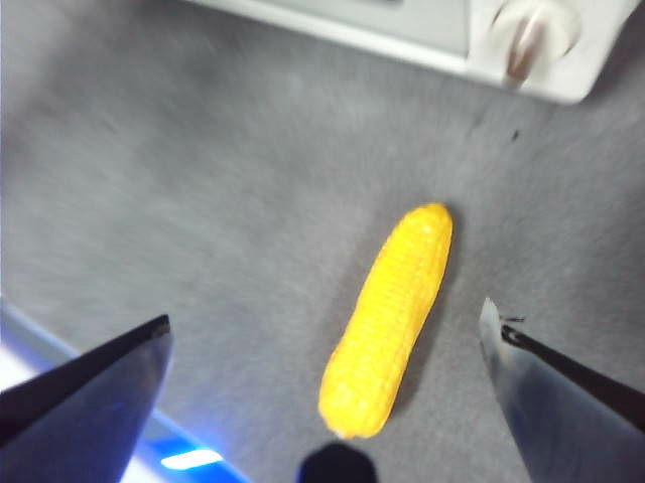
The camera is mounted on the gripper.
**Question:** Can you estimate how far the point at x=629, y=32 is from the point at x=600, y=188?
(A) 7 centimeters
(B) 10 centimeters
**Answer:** B

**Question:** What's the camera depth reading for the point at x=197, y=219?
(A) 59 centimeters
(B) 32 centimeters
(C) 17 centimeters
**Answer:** B

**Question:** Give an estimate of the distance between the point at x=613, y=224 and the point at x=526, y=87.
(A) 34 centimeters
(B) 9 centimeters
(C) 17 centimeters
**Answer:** B

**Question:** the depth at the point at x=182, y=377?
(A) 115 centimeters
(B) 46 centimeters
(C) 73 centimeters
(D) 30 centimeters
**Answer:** D

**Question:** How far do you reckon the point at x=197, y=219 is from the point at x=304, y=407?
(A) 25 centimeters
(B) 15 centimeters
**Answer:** B

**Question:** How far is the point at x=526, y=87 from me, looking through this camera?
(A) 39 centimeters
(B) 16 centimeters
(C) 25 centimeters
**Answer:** C

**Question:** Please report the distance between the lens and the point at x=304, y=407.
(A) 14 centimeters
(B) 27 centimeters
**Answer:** B

